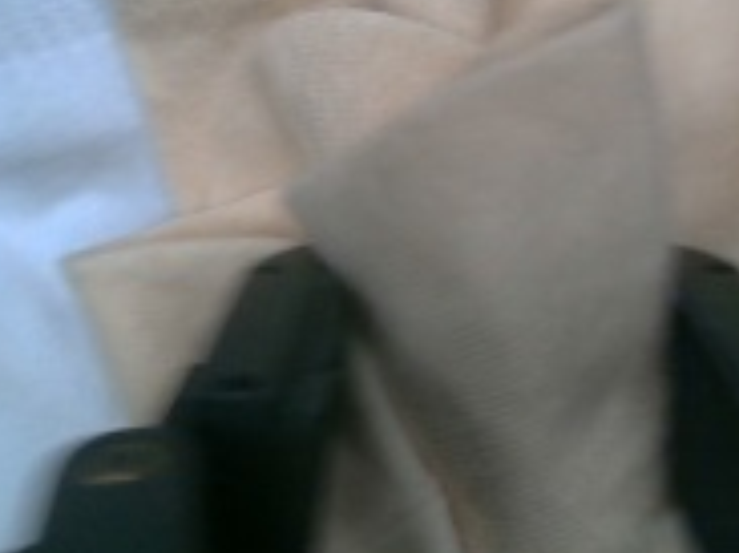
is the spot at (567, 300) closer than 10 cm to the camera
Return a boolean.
True
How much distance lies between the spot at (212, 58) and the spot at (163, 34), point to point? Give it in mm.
12 mm
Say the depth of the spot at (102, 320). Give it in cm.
11.4 cm
